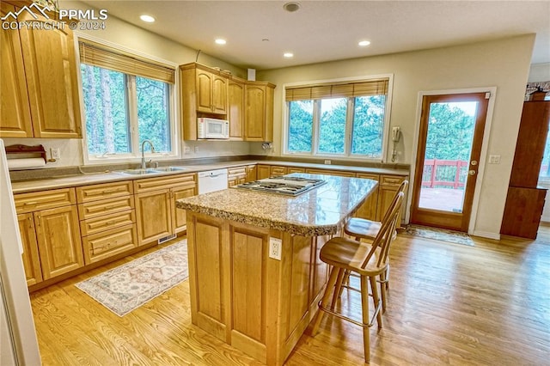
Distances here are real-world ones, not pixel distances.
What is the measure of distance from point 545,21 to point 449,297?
125 inches

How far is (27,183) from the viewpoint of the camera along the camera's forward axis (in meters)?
2.20

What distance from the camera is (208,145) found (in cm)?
432

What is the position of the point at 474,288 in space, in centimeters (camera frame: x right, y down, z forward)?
(187, 99, 235)

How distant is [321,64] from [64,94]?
371cm

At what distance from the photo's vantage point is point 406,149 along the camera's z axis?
156 inches

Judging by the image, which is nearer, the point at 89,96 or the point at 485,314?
the point at 485,314

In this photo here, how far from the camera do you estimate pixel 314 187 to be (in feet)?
7.00

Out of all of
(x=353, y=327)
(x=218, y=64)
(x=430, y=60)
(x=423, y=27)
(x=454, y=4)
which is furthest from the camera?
(x=218, y=64)

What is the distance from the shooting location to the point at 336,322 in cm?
190

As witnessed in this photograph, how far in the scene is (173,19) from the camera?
2885 mm

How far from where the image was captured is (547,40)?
3.26 meters

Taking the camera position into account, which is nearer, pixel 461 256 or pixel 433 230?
pixel 461 256

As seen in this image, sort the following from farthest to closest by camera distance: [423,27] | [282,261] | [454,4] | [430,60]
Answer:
[430,60], [423,27], [454,4], [282,261]

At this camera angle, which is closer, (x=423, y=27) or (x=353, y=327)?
(x=353, y=327)

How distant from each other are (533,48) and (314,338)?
438 cm

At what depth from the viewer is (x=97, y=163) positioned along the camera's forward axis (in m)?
2.89

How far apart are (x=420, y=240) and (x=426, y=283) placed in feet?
3.82

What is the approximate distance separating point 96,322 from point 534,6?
15.7ft

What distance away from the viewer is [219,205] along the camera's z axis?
147 centimetres

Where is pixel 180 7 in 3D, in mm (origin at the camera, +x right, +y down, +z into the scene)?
(-978, -1827, 2609)

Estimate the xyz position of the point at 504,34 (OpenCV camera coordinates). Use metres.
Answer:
(2.85, -1.85, 3.12)

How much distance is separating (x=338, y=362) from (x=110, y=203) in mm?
2464
